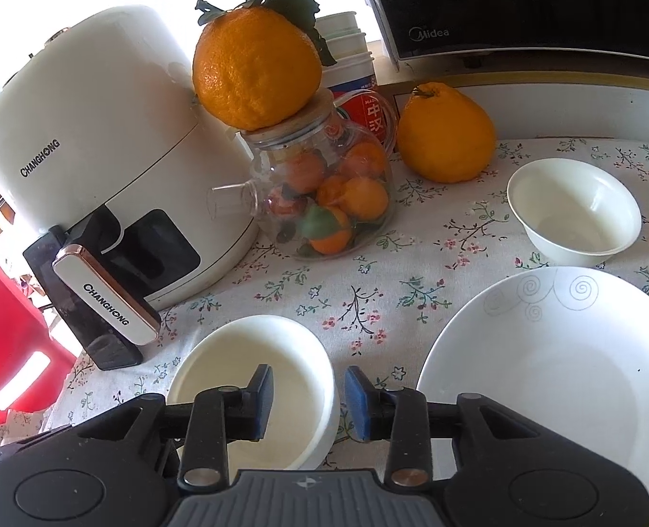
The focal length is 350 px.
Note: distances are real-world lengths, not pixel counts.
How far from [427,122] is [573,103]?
0.701 ft

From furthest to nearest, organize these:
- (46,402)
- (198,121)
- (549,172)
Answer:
(46,402), (198,121), (549,172)

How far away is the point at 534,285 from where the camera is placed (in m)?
0.182

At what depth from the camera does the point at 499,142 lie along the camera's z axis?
13.96 inches

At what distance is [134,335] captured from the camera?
0.899ft

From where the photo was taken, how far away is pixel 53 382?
1.349 feet

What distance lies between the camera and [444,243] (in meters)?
0.279

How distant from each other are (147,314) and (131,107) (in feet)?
0.577

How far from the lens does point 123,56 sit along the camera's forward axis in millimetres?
219

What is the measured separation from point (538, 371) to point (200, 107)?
1.117 feet

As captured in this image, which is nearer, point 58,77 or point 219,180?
point 58,77

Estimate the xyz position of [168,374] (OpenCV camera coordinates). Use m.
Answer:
(-0.139, 0.097, 0.281)

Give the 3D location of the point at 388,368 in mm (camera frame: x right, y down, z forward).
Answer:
(42, 68, 221)

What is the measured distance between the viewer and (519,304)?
0.185 meters

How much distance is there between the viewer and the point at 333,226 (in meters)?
0.289

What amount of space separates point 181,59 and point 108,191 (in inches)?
5.80

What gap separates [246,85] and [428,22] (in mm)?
197

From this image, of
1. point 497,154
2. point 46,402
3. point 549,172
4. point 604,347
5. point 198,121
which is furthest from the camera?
point 46,402

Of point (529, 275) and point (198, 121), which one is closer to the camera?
point (529, 275)

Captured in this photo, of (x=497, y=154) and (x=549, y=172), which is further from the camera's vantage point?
(x=497, y=154)

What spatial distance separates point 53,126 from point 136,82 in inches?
3.04

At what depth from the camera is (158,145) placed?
255mm

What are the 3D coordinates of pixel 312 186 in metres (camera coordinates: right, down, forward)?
(-0.009, -0.063, 0.284)
